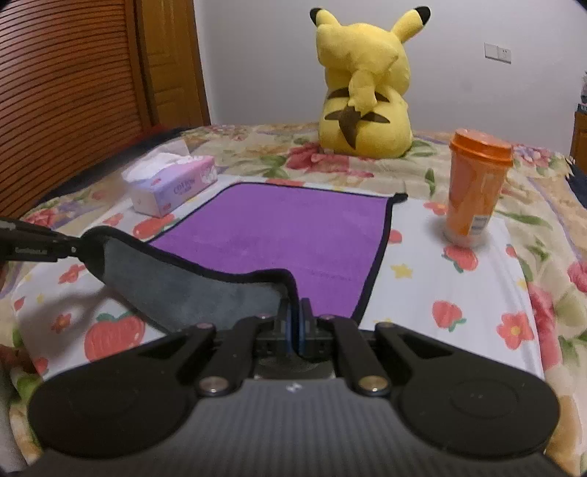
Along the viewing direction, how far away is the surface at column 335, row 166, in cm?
about 56.7 centimeters

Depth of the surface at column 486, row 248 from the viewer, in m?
about 0.278 meters

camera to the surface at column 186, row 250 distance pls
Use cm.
about 31.4 centimeters

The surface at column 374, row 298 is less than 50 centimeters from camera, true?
yes

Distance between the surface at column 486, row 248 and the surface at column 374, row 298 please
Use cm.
about 17.6 centimeters

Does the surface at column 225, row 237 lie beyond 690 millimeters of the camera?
no

